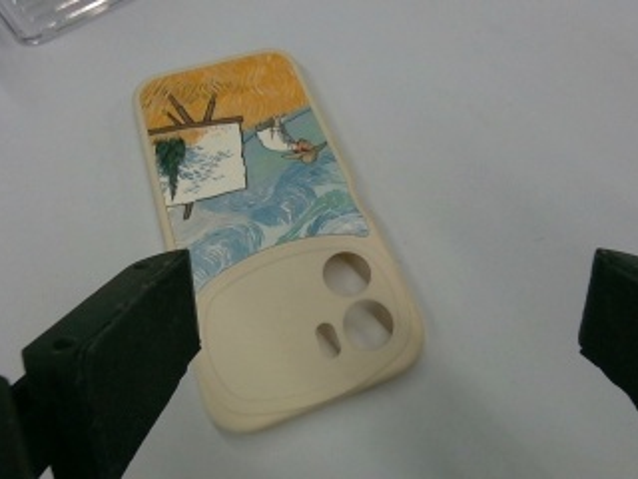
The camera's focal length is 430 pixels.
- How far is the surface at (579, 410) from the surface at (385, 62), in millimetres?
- roughly 188 mm
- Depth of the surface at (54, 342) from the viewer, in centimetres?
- 6.4 cm, roughly.
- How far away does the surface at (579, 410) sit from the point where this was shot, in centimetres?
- 15.2 cm from the camera.
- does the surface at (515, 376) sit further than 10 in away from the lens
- No.
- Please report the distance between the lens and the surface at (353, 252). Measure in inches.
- That's 6.8 in.
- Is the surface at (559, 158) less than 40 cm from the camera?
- Yes.
